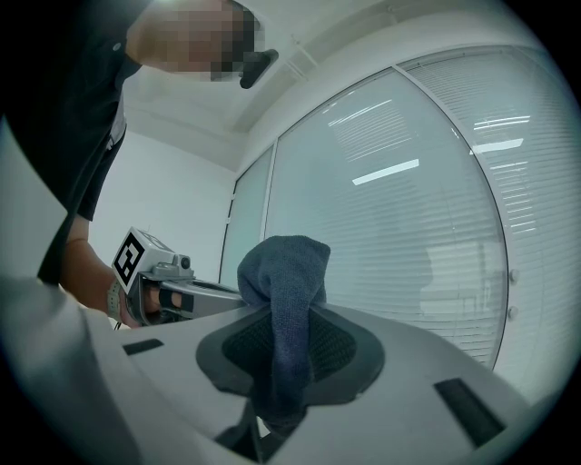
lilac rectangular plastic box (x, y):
Can't see any lilac rectangular plastic box.
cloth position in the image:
x=285, y=299
